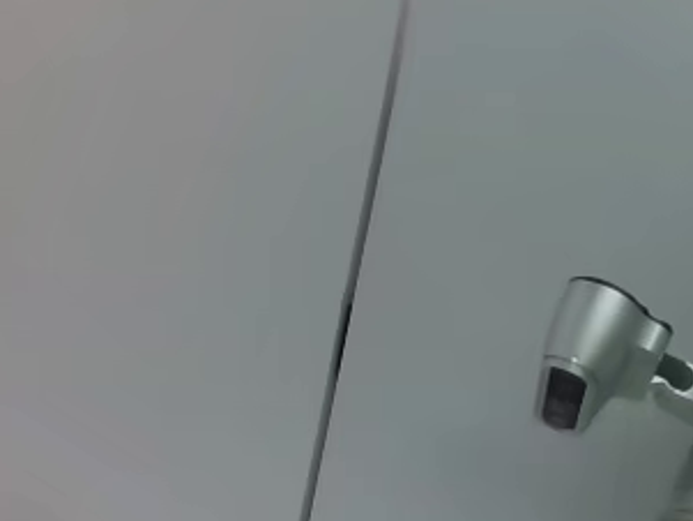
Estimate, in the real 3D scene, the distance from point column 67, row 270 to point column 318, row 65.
about 19.7 centimetres
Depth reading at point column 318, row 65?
about 81.6 centimetres
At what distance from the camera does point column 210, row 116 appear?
about 83.3 centimetres
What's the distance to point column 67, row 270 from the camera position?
about 86.0 centimetres
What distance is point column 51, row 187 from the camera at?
about 85.8 centimetres
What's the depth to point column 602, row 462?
about 79.5 centimetres
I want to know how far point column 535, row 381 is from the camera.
about 80.1 centimetres
